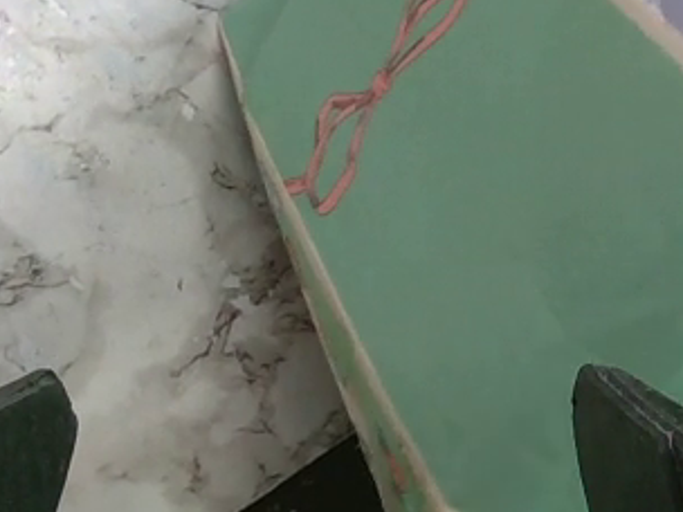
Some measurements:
Prompt: Depth estimate for the spot at pixel (55, 389), please.
Response: 14.3 centimetres

Prompt: Depth estimate for the spot at pixel (268, 481), please.
Response: 34.8 centimetres

Prompt: Depth estimate for the spot at pixel (445, 369), please.
Response: 21.5 centimetres

Prompt: Depth estimate for the spot at pixel (23, 349), please.
Response: 28.2 centimetres

Prompt: Depth estimate for the spot at pixel (371, 504), please.
Response: 39.0 centimetres

Prompt: Depth estimate for the spot at pixel (169, 142), please.
Response: 33.2 centimetres

